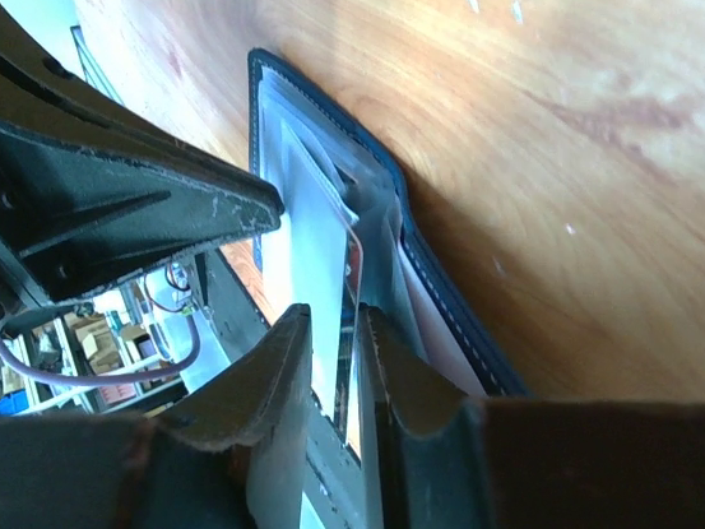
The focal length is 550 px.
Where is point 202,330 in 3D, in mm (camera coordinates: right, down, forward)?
(-131, 58, 473)

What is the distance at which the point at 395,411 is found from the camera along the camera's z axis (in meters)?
0.077

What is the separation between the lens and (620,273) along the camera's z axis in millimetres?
94

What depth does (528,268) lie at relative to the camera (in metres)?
0.113

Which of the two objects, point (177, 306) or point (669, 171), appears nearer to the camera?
point (669, 171)

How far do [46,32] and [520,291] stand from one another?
26.34 inches

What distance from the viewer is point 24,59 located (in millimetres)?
155

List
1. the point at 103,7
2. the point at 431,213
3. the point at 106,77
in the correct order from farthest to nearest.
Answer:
the point at 106,77, the point at 103,7, the point at 431,213

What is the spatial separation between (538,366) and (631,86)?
6.4cm

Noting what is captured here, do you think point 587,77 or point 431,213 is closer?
point 587,77

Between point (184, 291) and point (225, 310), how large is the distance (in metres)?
0.093

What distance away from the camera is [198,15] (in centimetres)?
23.2

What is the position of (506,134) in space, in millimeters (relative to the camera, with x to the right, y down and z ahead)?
(29, -25, 105)

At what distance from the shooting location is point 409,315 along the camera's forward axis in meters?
0.137

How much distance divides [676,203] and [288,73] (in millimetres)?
122

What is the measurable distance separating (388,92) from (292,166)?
0.164ft

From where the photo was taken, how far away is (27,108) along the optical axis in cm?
14.3

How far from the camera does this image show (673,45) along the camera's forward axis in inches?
2.88

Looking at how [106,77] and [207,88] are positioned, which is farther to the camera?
[106,77]

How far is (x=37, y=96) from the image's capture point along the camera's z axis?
0.153m

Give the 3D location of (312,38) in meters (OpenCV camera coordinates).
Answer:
(-0.011, -0.064, 0.154)

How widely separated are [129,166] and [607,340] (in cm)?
13.0

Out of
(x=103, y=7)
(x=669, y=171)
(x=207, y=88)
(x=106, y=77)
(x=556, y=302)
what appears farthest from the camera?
(x=106, y=77)
